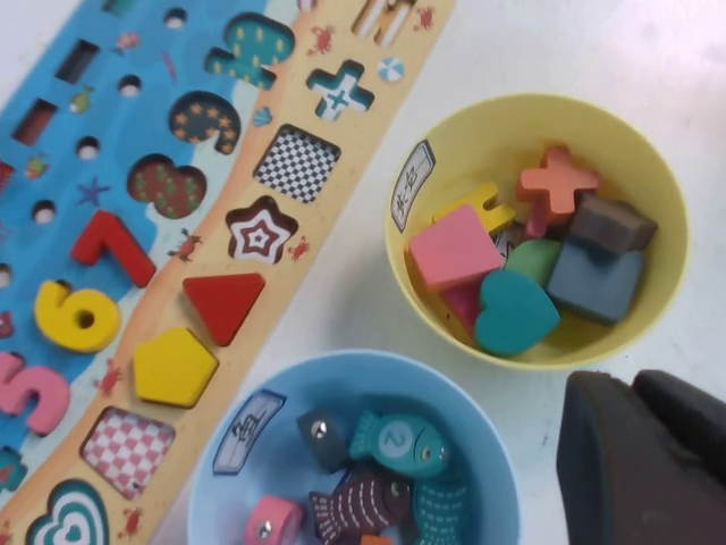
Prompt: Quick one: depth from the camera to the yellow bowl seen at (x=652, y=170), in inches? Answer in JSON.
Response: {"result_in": 10.8}

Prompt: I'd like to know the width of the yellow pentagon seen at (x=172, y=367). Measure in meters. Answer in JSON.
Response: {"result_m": 0.035}

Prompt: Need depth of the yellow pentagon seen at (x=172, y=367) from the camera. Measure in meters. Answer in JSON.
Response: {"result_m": 0.299}

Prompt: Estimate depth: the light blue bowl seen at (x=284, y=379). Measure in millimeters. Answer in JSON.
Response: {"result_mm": 258}

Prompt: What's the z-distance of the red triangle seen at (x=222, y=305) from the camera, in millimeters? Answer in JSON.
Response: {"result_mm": 310}

